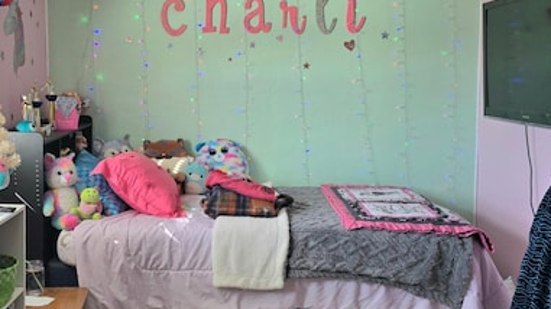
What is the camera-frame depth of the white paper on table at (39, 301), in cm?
286.9
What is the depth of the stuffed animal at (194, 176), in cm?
392.4
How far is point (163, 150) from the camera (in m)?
4.27
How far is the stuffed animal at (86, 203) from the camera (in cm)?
319.5
